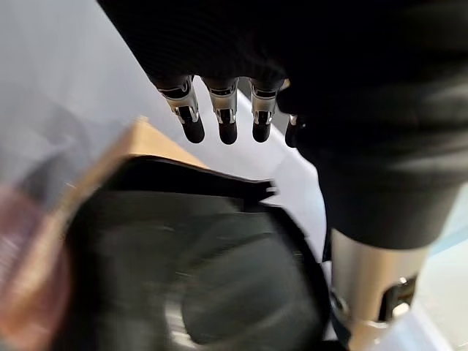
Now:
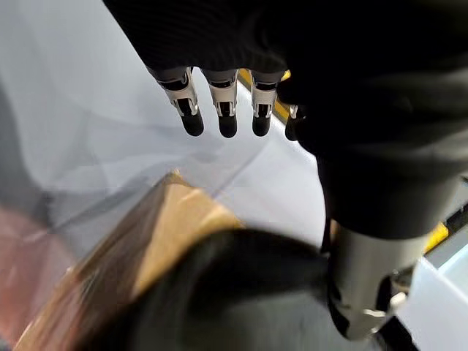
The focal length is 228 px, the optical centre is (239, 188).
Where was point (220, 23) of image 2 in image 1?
on the gripper
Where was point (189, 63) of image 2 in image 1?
on the gripper
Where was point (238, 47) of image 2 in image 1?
on the gripper
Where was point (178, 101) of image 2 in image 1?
on the gripper
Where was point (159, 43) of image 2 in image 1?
on the gripper
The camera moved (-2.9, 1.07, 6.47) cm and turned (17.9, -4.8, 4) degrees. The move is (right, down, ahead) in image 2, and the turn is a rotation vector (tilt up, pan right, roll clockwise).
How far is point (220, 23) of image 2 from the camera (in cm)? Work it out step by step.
Match in image 1: it moves with the camera, so can't triangulate
Depth ≈ 6.1 cm
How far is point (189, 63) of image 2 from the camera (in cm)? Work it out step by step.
Match in image 1: it moves with the camera, so can't triangulate
Depth ≈ 8.4 cm
